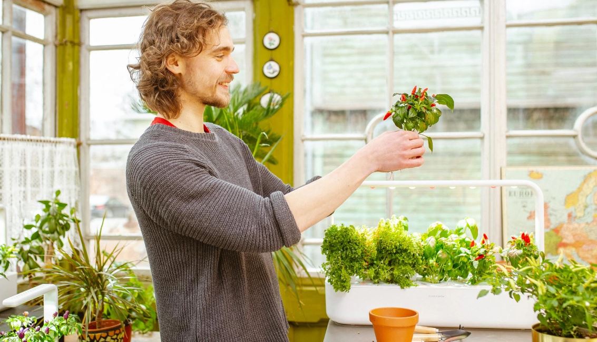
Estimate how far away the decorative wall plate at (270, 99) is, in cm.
309.2
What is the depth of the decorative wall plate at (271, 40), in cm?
314.1
